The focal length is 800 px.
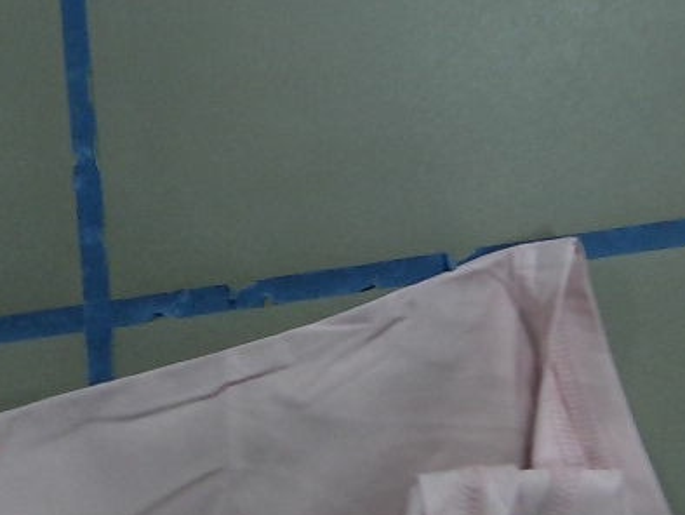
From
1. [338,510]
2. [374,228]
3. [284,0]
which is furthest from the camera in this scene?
[284,0]

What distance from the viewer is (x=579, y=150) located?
0.29 m

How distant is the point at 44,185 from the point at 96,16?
0.07 meters

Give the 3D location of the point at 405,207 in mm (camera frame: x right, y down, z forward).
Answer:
(23, -18, 291)

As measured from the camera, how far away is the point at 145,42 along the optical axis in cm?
31.2

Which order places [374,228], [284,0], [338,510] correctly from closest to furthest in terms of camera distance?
[338,510], [374,228], [284,0]

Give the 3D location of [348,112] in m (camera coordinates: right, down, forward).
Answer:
(0.002, -0.054, 0.301)

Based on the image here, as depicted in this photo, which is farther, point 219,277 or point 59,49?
point 59,49

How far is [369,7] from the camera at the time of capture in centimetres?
30.9

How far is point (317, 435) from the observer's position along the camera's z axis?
0.894 feet

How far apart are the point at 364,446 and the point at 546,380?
0.216ft

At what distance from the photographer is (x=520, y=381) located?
271 mm

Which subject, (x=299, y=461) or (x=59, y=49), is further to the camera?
(x=59, y=49)

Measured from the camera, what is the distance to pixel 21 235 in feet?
0.98

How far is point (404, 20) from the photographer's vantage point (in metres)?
0.31

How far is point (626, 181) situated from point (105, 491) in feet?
0.70

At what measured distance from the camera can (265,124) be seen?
11.89 inches

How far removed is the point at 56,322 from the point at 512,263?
16.3cm

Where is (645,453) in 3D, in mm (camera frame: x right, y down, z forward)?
(103, 66, 268)

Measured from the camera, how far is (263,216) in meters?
0.29

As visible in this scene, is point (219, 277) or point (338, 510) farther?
point (219, 277)

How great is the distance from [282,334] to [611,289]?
0.12m

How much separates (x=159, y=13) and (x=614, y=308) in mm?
204
